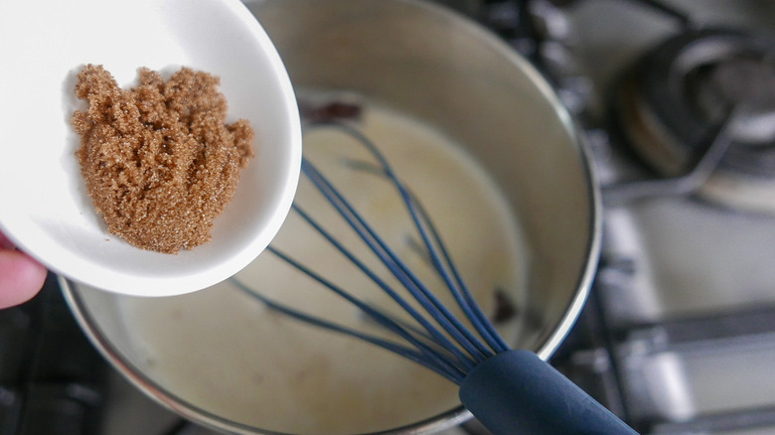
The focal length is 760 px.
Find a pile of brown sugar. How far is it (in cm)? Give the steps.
Pixel: (159, 156)
Endpoints: (101, 67), (201, 243)
Apparent size = √((201 - 101)² + (243 - 67)²) = 202 px
Physical size ≈ 4.8 cm
Depth = focal length × physical size / apparent size = 760 × 4.8 / 202 = 18.1 cm
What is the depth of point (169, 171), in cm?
17.8
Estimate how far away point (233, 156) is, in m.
0.187
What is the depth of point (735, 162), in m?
0.261
